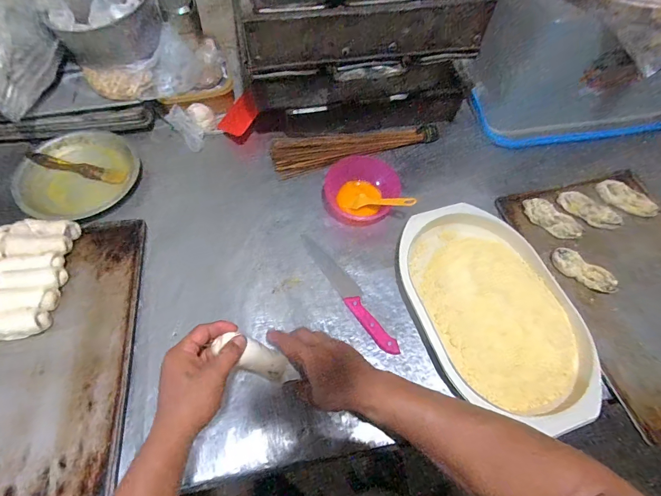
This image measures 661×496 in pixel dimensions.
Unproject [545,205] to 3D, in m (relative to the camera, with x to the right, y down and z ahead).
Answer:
(0.413, -0.081, 0.681)

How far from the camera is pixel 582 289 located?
24.52 inches

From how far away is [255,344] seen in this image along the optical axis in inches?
18.21

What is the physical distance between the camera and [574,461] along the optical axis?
330 millimetres

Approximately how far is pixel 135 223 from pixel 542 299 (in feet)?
2.391

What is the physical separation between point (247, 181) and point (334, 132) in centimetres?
21.0

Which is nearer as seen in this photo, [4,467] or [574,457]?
[574,457]

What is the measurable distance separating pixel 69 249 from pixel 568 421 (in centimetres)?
83.2

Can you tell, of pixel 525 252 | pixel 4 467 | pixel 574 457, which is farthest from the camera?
pixel 525 252

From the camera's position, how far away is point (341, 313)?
60.1cm

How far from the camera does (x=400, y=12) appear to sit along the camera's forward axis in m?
0.532

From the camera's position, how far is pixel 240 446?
494 millimetres

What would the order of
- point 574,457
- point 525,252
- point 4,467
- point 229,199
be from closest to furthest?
point 574,457 → point 4,467 → point 525,252 → point 229,199

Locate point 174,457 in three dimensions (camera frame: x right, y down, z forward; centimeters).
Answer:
(-15.1, 20.4, 34.5)

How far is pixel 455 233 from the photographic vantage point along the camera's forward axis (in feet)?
2.100

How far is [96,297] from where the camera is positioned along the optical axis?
582 millimetres

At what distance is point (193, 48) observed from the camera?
752 millimetres

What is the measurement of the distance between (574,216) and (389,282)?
15.36 inches

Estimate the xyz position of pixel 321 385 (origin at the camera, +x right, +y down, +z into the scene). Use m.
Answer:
(-0.011, 0.171, 0.440)

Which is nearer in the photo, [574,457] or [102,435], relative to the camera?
[574,457]

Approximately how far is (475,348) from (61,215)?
0.751 meters

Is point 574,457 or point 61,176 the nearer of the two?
point 574,457

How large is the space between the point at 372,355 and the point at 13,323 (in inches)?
21.32
